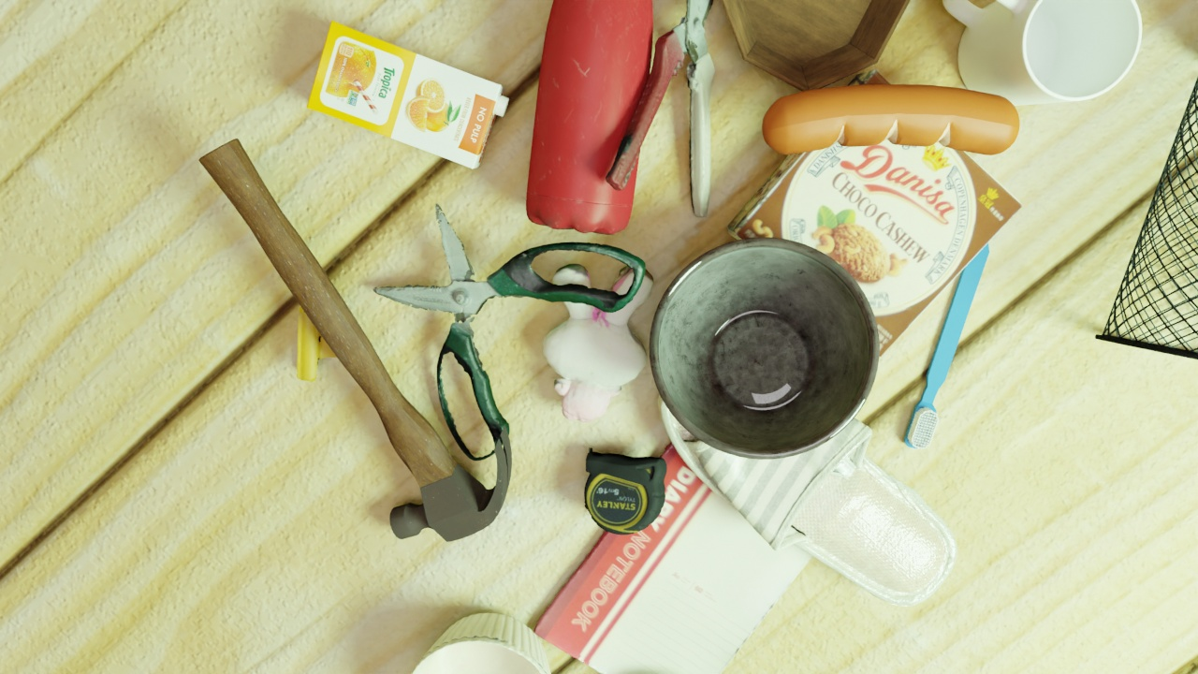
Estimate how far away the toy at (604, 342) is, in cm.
63.0
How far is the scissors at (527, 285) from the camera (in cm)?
61.5
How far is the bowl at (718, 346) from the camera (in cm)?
58.3
